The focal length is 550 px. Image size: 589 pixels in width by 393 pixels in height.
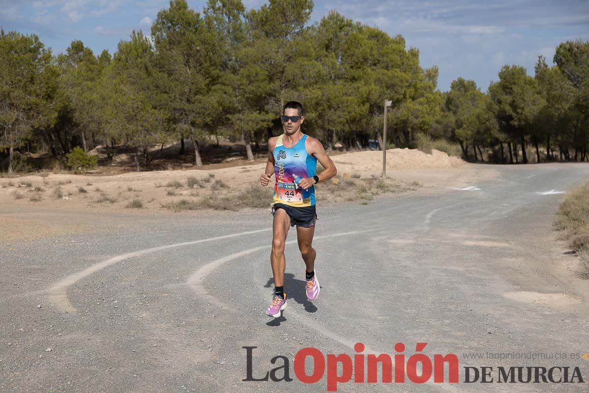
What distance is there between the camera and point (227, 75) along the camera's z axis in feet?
140

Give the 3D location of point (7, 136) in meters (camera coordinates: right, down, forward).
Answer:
(-19.25, -4.03, 36.78)

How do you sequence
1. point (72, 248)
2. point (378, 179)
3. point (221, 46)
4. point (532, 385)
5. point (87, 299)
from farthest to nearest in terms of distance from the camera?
point (221, 46) > point (378, 179) > point (72, 248) > point (87, 299) > point (532, 385)

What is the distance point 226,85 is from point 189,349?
40.1 metres

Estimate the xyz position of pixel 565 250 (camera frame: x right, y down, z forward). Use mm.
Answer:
(5319, 1056, 10773)

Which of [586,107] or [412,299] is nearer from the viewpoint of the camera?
[412,299]

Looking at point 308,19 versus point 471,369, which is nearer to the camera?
point 471,369

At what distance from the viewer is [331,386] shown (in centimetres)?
404

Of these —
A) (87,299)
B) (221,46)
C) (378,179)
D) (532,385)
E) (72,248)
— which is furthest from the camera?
(221,46)

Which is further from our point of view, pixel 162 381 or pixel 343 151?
pixel 343 151

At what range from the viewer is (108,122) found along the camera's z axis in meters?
44.8

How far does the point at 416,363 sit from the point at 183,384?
187cm

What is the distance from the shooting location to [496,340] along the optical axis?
16.6 feet

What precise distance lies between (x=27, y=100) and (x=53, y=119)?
237 cm

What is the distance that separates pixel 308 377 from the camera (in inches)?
165

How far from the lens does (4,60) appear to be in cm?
3650

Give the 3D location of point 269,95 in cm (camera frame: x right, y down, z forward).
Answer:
(-198, -812, 4391)

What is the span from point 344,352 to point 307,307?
1539 millimetres

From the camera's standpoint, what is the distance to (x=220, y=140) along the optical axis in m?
65.3

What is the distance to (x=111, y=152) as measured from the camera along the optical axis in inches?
2164

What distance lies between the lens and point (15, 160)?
4247 centimetres

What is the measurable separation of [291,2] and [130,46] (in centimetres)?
1655

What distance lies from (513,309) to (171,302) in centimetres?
394
